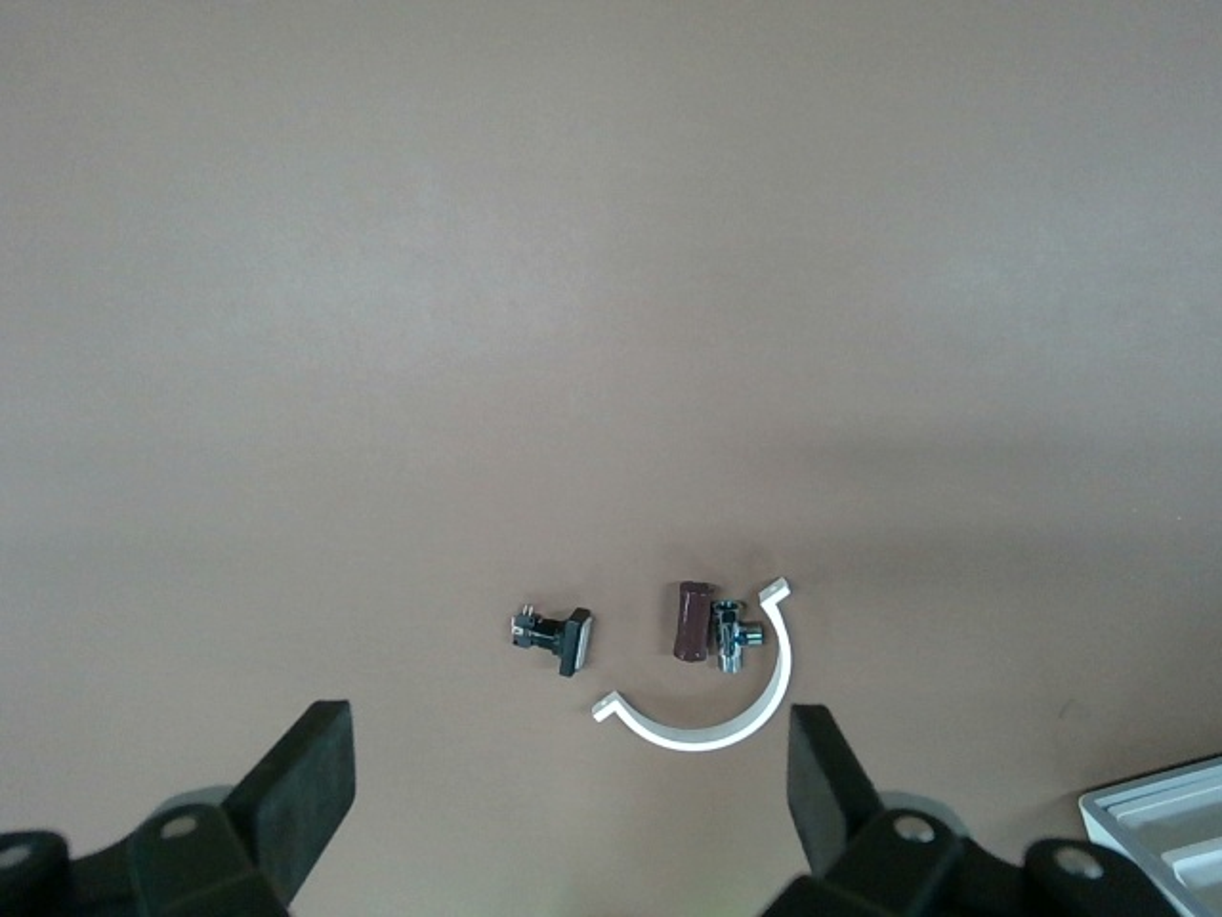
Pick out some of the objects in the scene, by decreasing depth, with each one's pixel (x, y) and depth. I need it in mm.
white curved handle: [701, 738]; 632 mm
dark brown cylinder: [695, 598]; 603 mm

